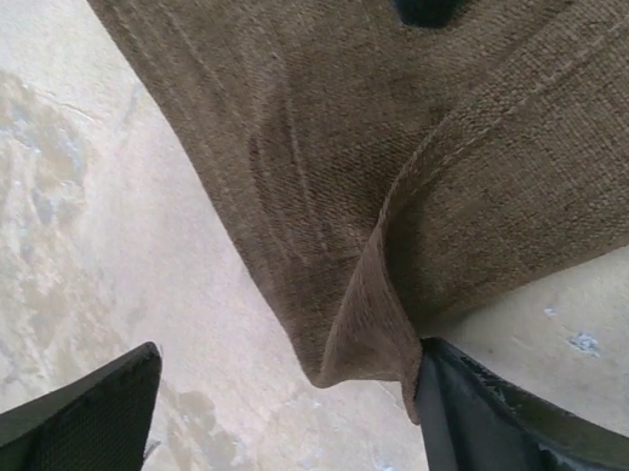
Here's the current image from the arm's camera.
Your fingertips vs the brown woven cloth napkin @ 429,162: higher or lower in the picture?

Lower

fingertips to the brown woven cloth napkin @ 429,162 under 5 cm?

No

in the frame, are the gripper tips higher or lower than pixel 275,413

Higher

